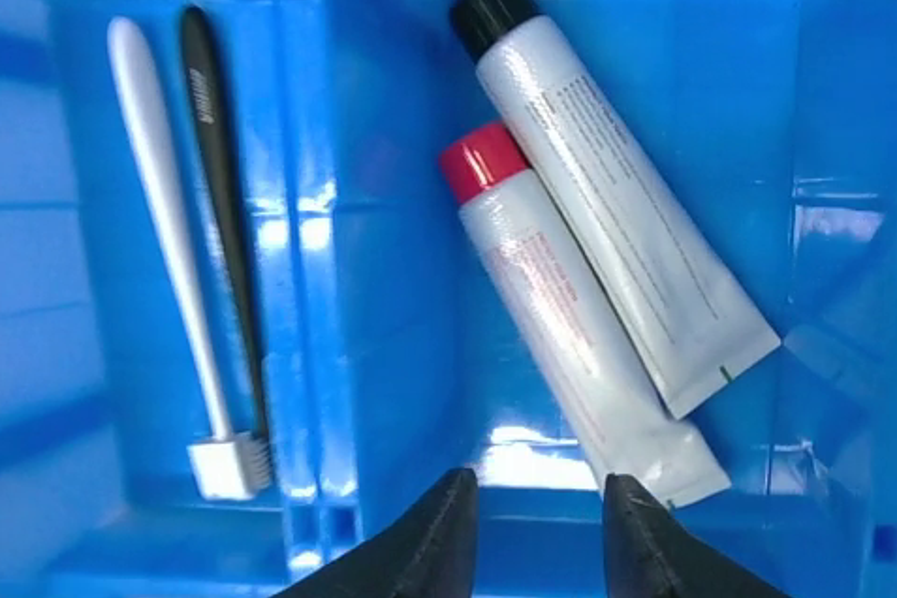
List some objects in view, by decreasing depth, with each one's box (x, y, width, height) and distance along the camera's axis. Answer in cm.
1. white toothbrush: [107, 17, 164, 483]; 29.8 cm
2. black toothbrush: [181, 6, 88, 430]; 26.6 cm
3. white tube with red cap: [440, 124, 290, 382]; 25.7 cm

